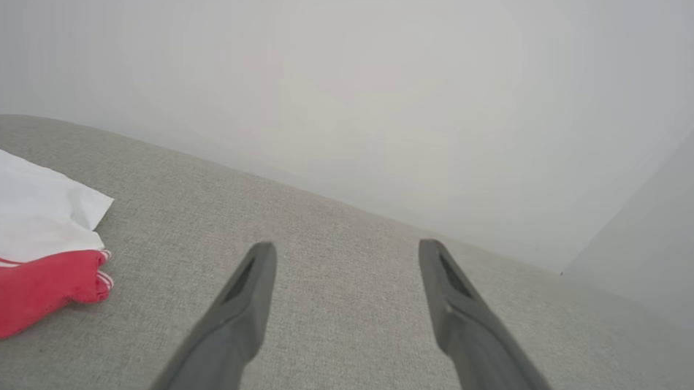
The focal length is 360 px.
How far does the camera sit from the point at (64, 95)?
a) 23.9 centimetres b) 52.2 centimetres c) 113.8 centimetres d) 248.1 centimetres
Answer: b)
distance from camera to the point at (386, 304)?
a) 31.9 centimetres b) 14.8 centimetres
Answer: a)
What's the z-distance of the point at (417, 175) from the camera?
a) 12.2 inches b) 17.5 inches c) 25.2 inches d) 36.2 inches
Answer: c)
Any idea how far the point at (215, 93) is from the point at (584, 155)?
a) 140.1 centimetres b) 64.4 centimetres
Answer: b)
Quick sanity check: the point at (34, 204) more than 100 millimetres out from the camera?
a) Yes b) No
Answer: a)
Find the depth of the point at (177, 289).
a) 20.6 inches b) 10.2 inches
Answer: b)
